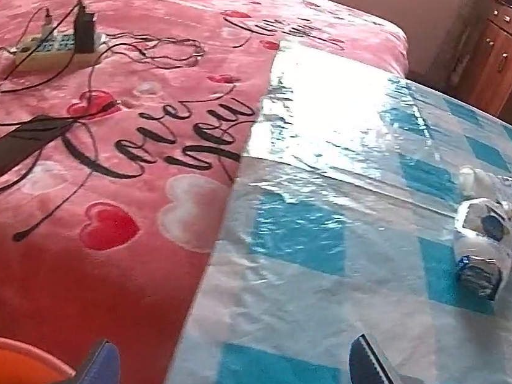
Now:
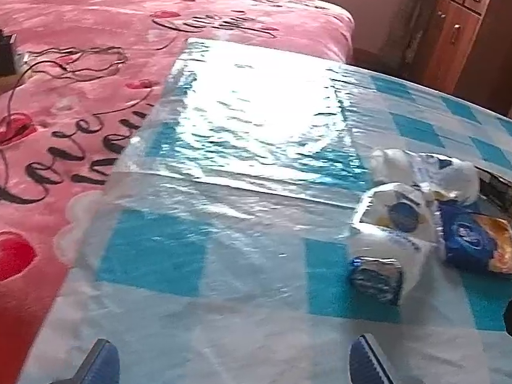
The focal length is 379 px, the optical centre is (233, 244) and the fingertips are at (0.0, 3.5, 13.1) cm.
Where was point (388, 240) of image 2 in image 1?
[488, 244]
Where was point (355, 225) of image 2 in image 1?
[459, 230]
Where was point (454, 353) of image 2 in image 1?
out of view
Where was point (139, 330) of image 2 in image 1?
[299, 301]
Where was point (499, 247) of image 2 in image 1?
out of view
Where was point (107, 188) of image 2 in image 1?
[237, 171]
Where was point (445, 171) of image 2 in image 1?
out of view
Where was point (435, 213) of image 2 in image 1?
out of view
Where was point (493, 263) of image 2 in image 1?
out of view
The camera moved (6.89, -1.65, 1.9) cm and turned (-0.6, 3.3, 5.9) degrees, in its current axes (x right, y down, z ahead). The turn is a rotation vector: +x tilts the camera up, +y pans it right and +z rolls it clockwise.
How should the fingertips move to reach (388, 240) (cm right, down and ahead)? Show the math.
Match in image 1: (488, 244)
Lens distortion: too large to triangulate
Estimated depth ≈ 20.1 cm
Right of the camera ≈ 8.7 cm
Down from the camera ≈ -0.2 cm
Offset = (right, down, depth) − fingertips = (8.7, -0.2, 20.1) − (0.0, 3.5, 13.1) = (8.7, -3.7, 7.0) cm
Between the fingers? no
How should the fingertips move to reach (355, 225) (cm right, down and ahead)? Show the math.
Match in image 1: (459, 230)
Lens distortion: too large to triangulate
Estimated depth ≈ 21.9 cm
Right of the camera ≈ 7.3 cm
Down from the camera ≈ -1.1 cm
Offset = (right, down, depth) − fingertips = (7.3, -1.1, 21.9) − (0.0, 3.5, 13.1) = (7.3, -4.6, 8.8) cm
Between the fingers? no
